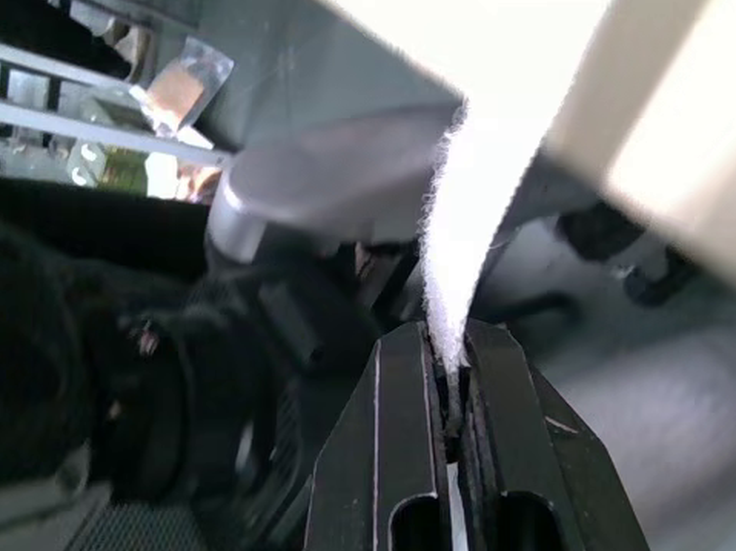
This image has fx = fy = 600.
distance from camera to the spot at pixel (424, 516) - 6 cm
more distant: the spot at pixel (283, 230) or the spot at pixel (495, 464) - the spot at pixel (283, 230)
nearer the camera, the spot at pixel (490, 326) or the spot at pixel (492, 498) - the spot at pixel (492, 498)
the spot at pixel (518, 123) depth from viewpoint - 8 cm
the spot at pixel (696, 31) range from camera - 9 cm
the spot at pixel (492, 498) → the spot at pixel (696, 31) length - 8 cm
